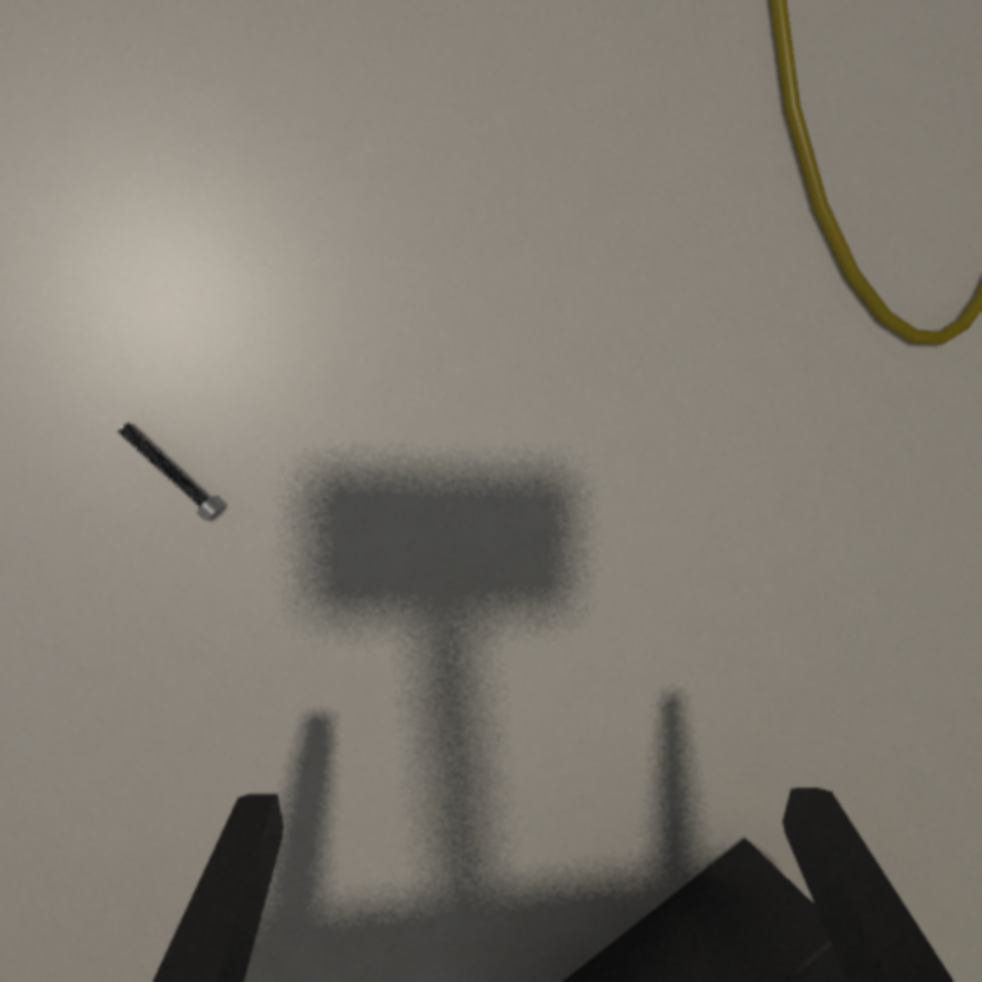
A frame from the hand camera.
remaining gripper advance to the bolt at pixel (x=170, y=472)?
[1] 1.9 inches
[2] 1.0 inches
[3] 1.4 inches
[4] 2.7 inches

4

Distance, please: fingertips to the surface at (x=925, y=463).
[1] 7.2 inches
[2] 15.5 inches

1

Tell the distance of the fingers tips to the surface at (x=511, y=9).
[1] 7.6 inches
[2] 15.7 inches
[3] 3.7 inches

1

